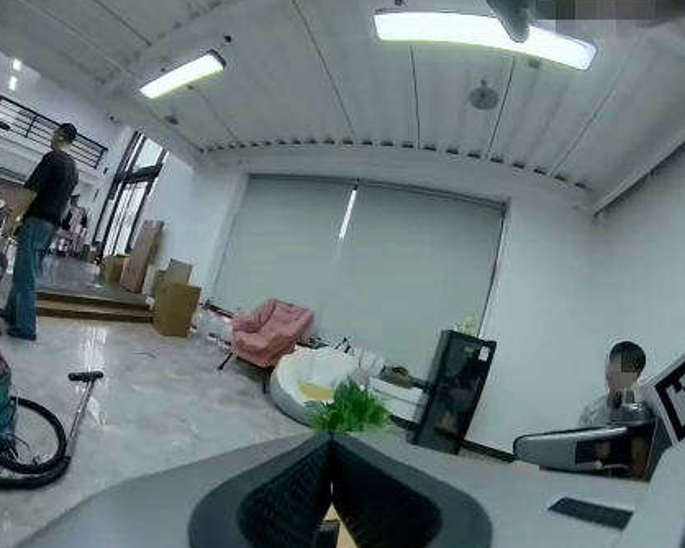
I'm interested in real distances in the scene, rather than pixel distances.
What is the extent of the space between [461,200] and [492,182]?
0.406 m

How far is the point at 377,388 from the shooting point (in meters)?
2.279

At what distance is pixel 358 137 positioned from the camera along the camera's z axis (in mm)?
2733

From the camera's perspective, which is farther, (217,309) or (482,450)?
(217,309)

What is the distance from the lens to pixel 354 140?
2.803 m

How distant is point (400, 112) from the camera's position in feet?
7.218

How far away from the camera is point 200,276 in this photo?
320.9 cm

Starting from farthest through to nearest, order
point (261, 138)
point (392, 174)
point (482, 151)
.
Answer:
point (261, 138) → point (392, 174) → point (482, 151)

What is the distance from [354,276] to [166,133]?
3.466m

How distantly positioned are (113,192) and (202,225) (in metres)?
4.747

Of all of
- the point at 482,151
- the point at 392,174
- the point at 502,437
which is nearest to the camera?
the point at 502,437

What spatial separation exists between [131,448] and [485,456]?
2813 mm

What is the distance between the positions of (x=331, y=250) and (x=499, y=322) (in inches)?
77.32

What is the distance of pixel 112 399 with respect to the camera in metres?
1.053

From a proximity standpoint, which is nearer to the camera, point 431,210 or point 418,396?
point 418,396

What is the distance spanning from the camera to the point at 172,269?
3340mm

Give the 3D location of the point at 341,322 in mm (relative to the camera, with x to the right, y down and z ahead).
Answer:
(-7, 541, 2733)

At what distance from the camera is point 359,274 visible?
280.6 cm

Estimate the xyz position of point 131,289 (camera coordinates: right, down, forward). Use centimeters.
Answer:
(-344.1, 15.2, 327.8)

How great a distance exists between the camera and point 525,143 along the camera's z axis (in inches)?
77.77

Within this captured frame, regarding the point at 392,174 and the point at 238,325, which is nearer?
the point at 238,325

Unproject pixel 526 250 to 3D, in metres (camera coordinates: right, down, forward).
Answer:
(1.856, -0.287, 2.230)

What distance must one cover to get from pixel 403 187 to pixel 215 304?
293.3 centimetres
